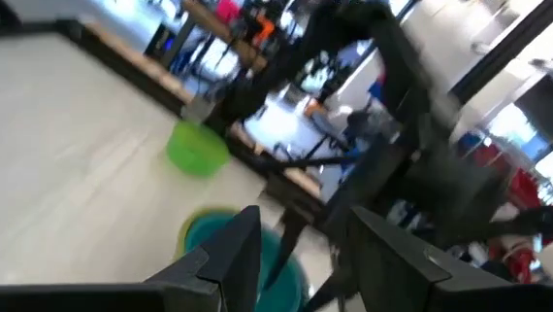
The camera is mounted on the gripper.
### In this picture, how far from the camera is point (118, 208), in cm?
~40.5 cm

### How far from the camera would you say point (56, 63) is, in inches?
~21.2 in

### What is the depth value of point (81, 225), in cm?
~35.1 cm

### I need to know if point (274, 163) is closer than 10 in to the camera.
no

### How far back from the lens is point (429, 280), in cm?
~5.8 cm

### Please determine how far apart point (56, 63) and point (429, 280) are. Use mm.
~655 mm

